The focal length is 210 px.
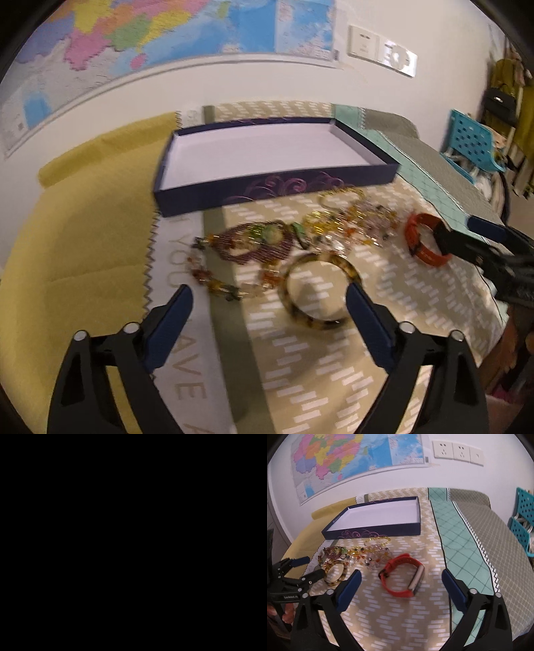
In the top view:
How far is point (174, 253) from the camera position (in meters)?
0.161

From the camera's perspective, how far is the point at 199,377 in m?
0.097

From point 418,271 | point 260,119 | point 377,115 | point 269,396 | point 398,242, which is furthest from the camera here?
point 377,115

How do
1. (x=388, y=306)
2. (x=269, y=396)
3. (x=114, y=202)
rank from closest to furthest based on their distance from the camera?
(x=269, y=396) < (x=388, y=306) < (x=114, y=202)

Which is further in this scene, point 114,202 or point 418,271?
point 114,202

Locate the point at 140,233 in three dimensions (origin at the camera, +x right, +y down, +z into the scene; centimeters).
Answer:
(-12.6, 0.3, 17.3)

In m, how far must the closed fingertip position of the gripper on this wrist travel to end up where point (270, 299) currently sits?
0.016

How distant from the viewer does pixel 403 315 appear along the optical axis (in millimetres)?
125

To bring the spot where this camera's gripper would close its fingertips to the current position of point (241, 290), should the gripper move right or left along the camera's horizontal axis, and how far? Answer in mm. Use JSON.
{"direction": "left", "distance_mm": 19}

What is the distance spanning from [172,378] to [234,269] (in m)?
0.094

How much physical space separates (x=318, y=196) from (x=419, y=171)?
0.247 meters

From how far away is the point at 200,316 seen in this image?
12.6 cm

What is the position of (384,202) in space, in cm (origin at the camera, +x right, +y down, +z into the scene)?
(14.0, -3.3, 21.6)

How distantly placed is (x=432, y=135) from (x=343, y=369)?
2.887ft

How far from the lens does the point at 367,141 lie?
276 millimetres

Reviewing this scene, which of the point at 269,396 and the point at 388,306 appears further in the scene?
the point at 388,306

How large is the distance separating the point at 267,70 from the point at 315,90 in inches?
4.99

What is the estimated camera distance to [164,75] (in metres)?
0.277

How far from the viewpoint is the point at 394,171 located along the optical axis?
0.227m

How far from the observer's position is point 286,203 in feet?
0.679

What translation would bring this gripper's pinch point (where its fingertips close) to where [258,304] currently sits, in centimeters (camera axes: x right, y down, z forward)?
(-0.6, 1.6, 0.4)

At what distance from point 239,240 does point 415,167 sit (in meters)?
0.350

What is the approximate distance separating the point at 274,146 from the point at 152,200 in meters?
0.188

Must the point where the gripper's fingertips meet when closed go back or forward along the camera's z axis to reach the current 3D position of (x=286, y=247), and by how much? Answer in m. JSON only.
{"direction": "forward", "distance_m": 0.034}

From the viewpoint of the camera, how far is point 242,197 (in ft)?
0.650

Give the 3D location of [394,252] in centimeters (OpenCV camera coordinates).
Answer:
(12.1, 2.1, 16.8)
